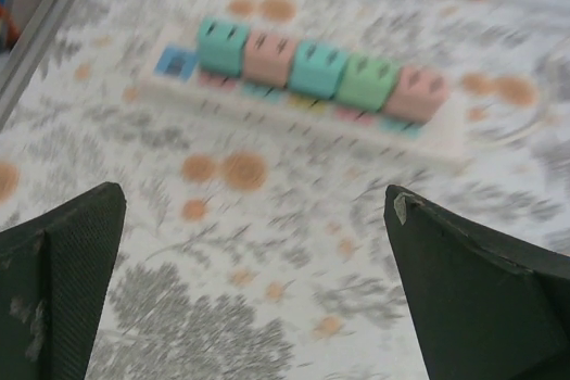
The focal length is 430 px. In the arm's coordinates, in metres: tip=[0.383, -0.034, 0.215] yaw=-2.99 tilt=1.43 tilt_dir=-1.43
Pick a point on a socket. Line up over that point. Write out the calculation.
Socket: at (439, 141)
Going straight down, the gripper lands at: (241, 309)
Offset right in the picture: about 0.179 m
Offset up in the picture: about 0.144 m
Picture right, in the arm's axes = (cos(yaw), sin(yaw)) = (cos(-2.99), sin(-2.99)) = (-0.989, -0.151)
Picture up, in the arm's axes = (-sin(yaw), cos(yaw)) = (0.151, -0.989)
Move = offset right * picture right + offset up * picture up = 0.179 * (-0.989, -0.151) + 0.144 * (0.151, -0.989) = (-0.155, -0.169) m
New position = tip + move = (0.383, -0.034) + (-0.155, -0.169) = (0.228, -0.203) m
Distance to move = sqrt((-0.155)^2 + (-0.169)^2) = 0.229 m
Lined up before moving (within 0.02 m)? 0.229 >= 0.02, so no
